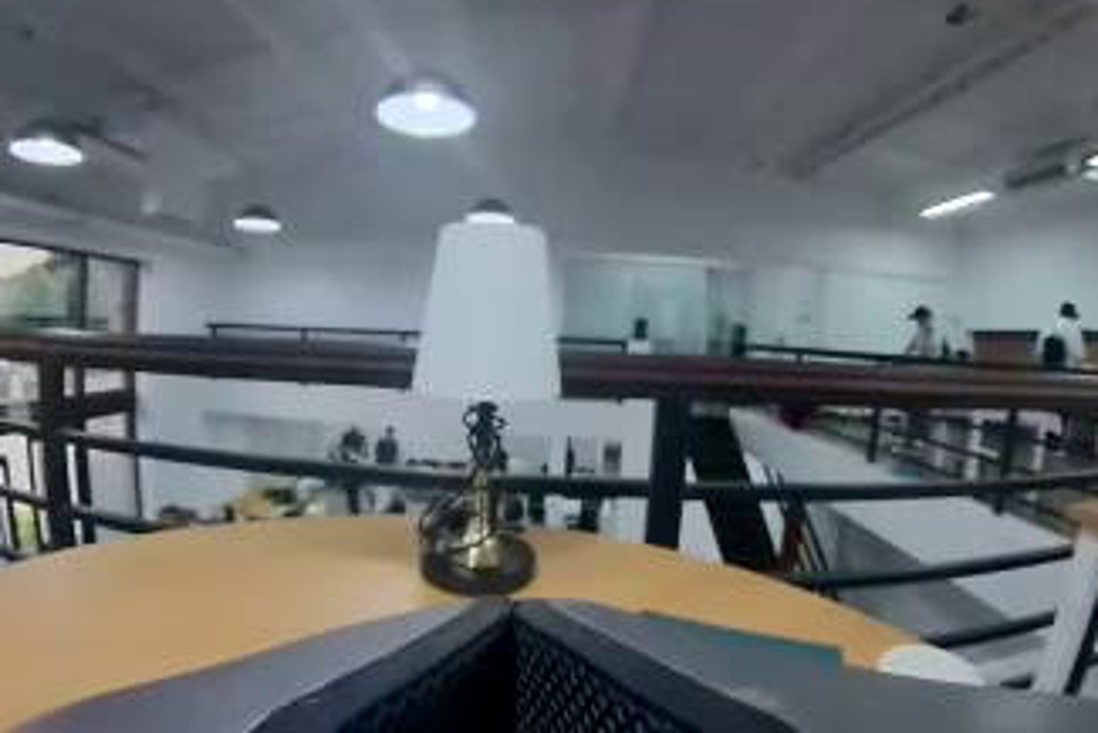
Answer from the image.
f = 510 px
**Question:** Which is further off, the railing at (873, 400) or the white shade at (491, 346)? Reply in plain English.
**Answer:** The more distant is the railing.

**Question:** Planning a pinch grasp on the white shade at (491, 346): how wide is it, in meters? Reply in plain English.
**Answer:** Something like 0.119 meters.

**Question:** how far away is the white shade at (491, 346) from the railing at (873, 400)
Measure in meters. Reply in plain English.
**Answer:** Somewhere around 0.739 meters.

